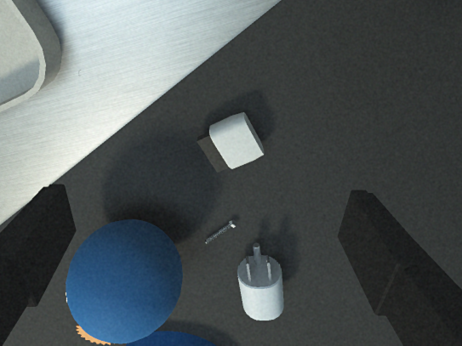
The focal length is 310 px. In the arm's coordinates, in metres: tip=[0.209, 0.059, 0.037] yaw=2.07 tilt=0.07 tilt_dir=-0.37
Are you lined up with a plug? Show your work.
Plug: at (231, 143)
Going straight down, the gripper lands at: (213, 138)
Error right in the image ≈ 0.009 m
Error up in the image ≈ -0.002 m
Image right, in the arm's axes = (cos(yaw), sin(yaw)) = (cos(2.07), sin(2.07)) = (-0.479, 0.878)
Image up, in the arm's axes = (-sin(yaw), cos(yaw)) = (-0.878, -0.479)
Move = error right * image right + error up * image up = 0.009 * (-0.479, 0.878) + (-0.002) * (-0.878, -0.479) = (-0.003, 0.009) m
New position = tip + move = (0.209, 0.059) + (-0.003, 0.009) = (0.206, 0.068) m
Distance to move = sqrt((-0.003)^2 + 0.009^2) = 0.009 m
Lined up (within 0.02 m)? 0.009 < 0.02, so yes
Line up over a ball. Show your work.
Ball: at (124, 281)
Going straight down, the gripper lands at: (213, 138)
Error right in the image ≈ -0.041 m
Error up in the image ≈ -0.060 m
Image right, in the arm's axes = (cos(yaw), sin(yaw)) = (cos(2.07), sin(2.07)) = (-0.479, 0.878)
Image up, in the arm's axes = (-sin(yaw), cos(yaw)) = (-0.878, -0.479)
Move = error right * image right + error up * image up = -0.041 * (-0.479, 0.878) + (-0.060) * (-0.878, -0.479) = (0.072, -0.007) m
New position = tip + move = (0.209, 0.059) + (0.072, -0.007) = (0.281, 0.052) m
Distance to move = sqrt(0.072^2 + (-0.007)^2) = 0.072 m
Lined up before moving (within 0.02 m)? 0.072 >= 0.02, so no
